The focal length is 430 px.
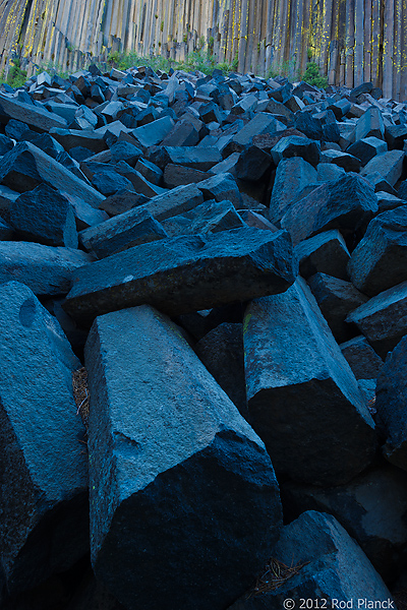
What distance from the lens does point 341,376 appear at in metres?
1.89

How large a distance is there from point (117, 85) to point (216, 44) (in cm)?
469

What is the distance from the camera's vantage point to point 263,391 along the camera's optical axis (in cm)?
171

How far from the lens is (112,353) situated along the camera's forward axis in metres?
1.89

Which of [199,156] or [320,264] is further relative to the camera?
[199,156]

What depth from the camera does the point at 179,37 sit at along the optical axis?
1426 centimetres

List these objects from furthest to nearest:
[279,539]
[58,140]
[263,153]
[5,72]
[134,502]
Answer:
[5,72] → [58,140] → [263,153] → [279,539] → [134,502]

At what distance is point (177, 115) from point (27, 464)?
765 centimetres

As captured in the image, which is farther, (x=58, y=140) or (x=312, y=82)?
(x=312, y=82)

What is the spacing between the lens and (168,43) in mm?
14344

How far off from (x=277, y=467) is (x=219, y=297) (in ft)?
2.73

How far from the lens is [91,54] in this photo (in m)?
14.2

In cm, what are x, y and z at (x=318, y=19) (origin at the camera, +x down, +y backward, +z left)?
(-739, -1125, -299)

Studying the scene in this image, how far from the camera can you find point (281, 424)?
1754 millimetres

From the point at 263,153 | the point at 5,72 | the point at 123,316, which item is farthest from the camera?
the point at 5,72

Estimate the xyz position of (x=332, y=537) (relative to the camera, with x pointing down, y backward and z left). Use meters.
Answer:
(0.82, -1.54, -0.46)

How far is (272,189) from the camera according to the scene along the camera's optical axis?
4777 millimetres

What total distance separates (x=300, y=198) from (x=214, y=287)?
2.14 metres

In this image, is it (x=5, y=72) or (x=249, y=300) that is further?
(x=5, y=72)

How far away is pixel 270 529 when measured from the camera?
4.60 ft

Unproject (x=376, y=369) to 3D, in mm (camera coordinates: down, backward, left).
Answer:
(379, -2549, -1018)

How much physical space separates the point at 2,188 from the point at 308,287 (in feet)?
8.34

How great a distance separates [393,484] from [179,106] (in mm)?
8138
